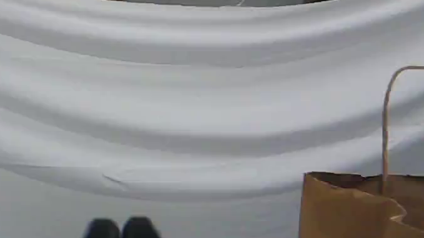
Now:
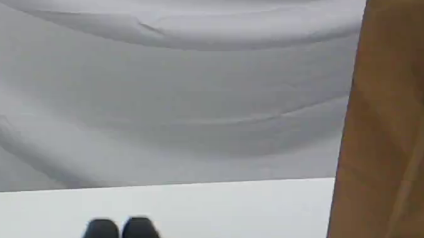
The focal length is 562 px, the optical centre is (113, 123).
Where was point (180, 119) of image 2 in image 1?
out of view
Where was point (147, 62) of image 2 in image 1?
[112, 213]
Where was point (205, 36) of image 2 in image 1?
[167, 188]
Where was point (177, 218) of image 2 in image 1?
out of view
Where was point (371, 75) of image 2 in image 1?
out of view
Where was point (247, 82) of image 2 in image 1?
[209, 232]
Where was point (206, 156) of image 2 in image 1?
out of view
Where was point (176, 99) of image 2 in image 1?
out of view
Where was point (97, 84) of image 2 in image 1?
[62, 235]
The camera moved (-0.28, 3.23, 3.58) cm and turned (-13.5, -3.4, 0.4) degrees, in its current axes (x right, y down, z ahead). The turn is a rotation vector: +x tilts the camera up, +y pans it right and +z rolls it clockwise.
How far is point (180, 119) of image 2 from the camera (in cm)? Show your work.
In image 1: out of view, so can't triangulate
Depth by eye: about 120.4 cm
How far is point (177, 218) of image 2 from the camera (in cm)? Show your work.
In image 1: out of view, so can't triangulate
Depth by eye: about 63.2 cm
